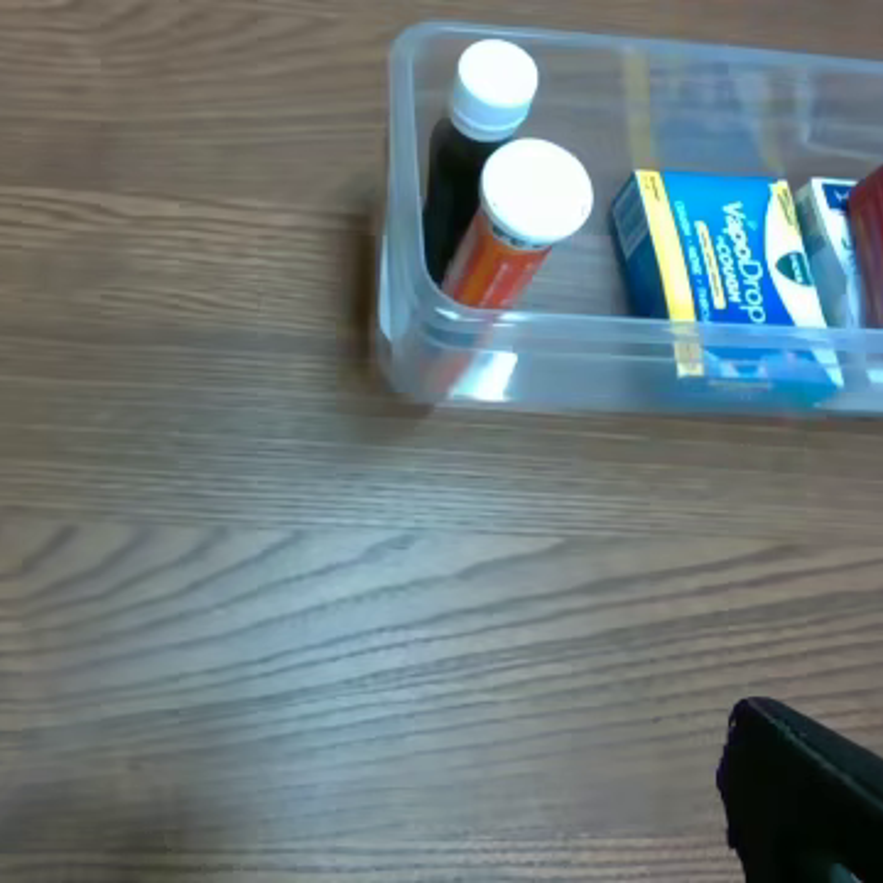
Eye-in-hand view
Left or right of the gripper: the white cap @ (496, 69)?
right
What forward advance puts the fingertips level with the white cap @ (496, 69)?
0.241 m
